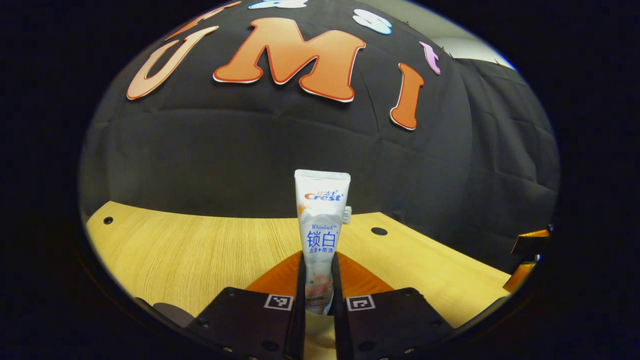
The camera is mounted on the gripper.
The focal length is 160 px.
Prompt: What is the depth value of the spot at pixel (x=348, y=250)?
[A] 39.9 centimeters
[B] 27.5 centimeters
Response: [A]

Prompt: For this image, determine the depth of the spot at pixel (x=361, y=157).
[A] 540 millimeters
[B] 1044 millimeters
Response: [A]

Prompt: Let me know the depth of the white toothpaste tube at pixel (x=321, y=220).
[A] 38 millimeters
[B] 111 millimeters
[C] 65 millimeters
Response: [B]

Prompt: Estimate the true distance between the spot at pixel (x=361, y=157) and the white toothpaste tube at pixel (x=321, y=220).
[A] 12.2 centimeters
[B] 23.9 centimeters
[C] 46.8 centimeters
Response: [C]

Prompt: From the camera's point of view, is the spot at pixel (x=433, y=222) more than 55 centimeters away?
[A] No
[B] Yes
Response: [B]

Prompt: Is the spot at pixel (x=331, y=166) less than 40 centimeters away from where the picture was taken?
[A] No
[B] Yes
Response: [A]

